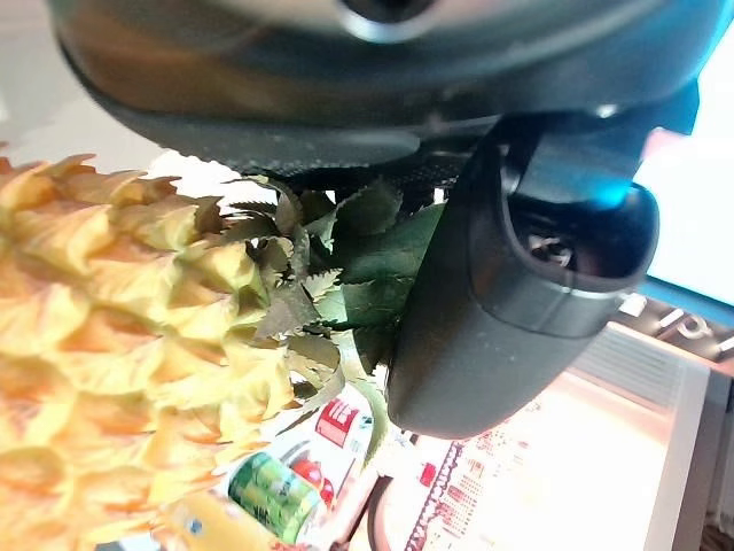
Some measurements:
Compared with the spot at 311,400, is the spot at 562,183 closer to the camera? -> yes
How far does the spot at 576,187 lie from the point of view of this shot? -> roughly 55 millimetres
The spot at 473,33 and the spot at 385,254: which of them is farther from the lens? -> the spot at 385,254
Is the spot at 263,498 or is the spot at 13,299 the farther one from the camera? -> the spot at 263,498
